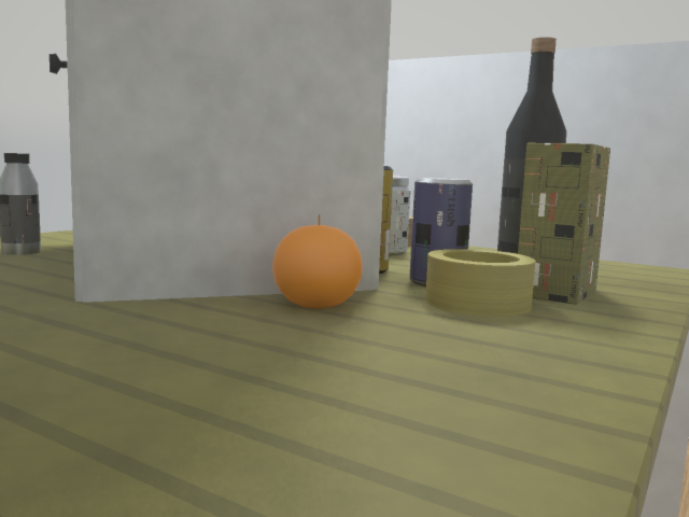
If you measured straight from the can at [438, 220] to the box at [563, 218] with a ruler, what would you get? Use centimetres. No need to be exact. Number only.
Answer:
13
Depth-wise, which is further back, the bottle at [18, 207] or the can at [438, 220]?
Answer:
bottle
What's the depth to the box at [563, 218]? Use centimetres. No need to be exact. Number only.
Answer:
62
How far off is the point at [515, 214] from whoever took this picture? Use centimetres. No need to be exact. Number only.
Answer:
78
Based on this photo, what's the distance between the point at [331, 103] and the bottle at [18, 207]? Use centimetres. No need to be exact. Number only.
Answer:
46
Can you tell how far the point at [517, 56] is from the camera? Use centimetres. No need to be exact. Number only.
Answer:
119
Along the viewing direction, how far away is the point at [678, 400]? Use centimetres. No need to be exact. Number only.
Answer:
111
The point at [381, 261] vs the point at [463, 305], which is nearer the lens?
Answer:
point at [463, 305]
